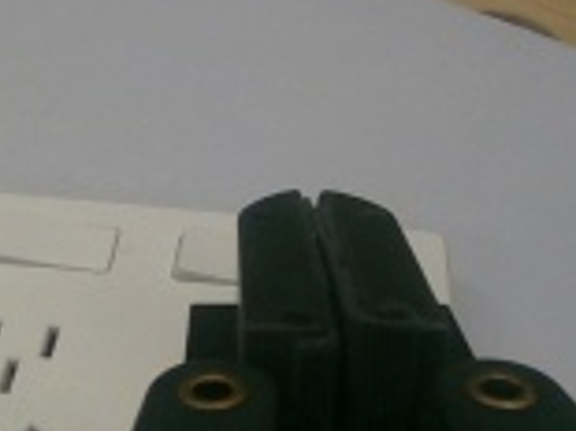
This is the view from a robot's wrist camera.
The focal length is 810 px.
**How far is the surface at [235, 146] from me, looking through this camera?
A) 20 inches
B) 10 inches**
B) 10 inches

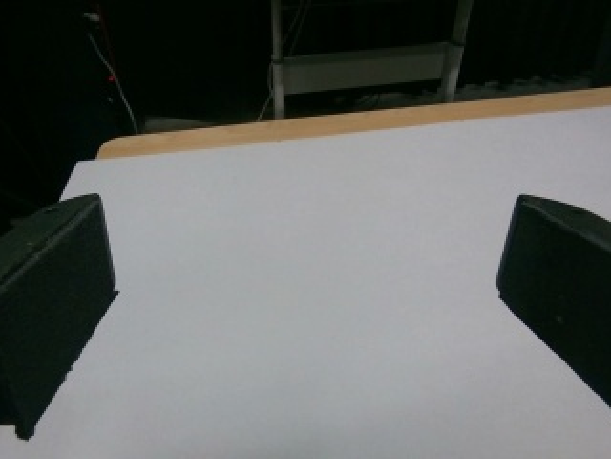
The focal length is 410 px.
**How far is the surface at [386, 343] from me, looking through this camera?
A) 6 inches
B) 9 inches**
B) 9 inches

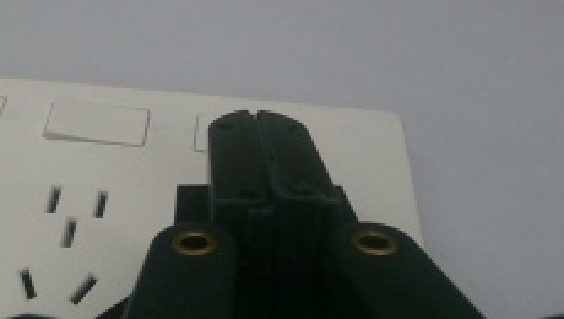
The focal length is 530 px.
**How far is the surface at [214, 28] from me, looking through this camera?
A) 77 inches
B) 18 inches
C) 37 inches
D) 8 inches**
D) 8 inches

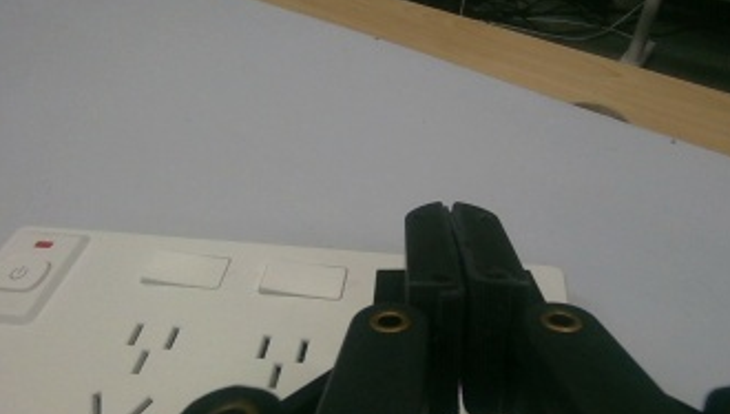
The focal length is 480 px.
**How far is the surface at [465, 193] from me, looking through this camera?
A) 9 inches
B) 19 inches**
A) 9 inches

